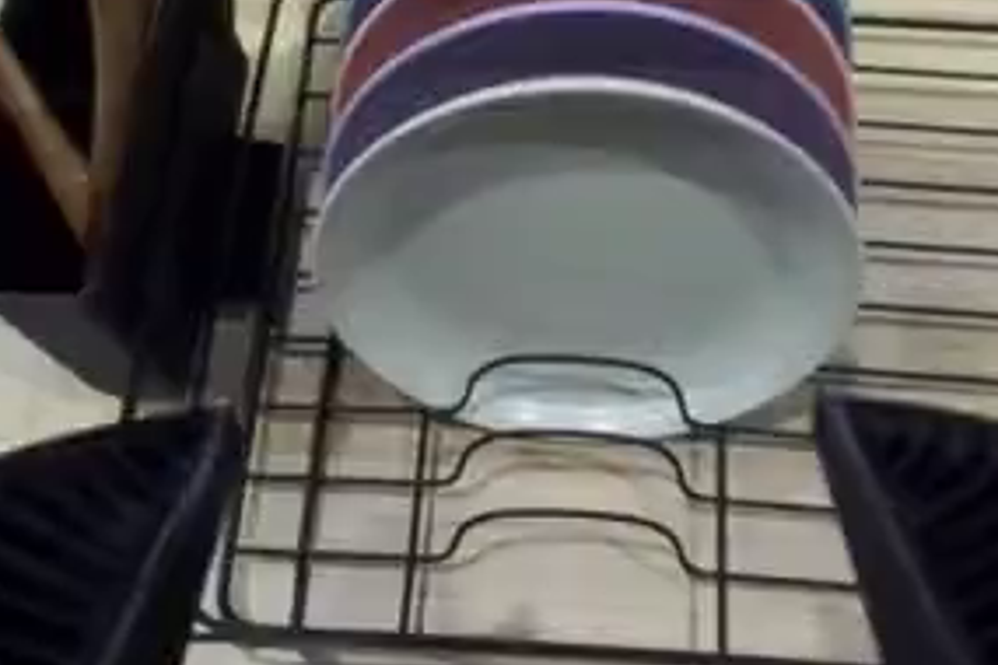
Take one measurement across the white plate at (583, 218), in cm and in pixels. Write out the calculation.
Physical span: about 17.1 cm
Edges: (316, 257), (856, 257)
Span in pixels = 856 - 316 = 540 px
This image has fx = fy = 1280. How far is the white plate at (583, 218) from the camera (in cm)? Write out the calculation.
Depth = focal length * physical span / span in pixels = 1280 * 17.1 / 540 = 40.5 cm
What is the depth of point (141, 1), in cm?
38.6
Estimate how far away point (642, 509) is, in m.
0.473
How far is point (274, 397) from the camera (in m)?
0.490
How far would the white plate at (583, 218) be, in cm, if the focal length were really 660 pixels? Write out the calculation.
Depth = focal length * physical span / span in pixels = 660 * 17.1 / 540 = 20.9 cm
